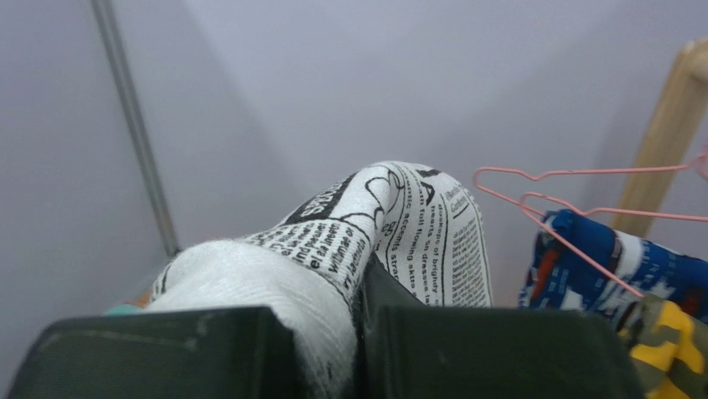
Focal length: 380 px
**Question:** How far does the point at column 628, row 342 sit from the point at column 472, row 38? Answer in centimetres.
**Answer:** 45.1 centimetres

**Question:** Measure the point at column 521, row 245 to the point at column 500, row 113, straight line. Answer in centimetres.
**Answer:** 26.3 centimetres

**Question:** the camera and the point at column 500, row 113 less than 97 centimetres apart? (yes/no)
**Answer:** Yes

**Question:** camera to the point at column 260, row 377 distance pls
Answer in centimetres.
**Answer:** 3.4 centimetres

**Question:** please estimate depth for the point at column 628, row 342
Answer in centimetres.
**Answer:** 41.7 centimetres

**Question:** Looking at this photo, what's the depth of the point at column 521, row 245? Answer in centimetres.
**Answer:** 73.8 centimetres

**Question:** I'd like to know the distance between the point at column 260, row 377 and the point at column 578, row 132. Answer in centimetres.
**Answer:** 69.2 centimetres

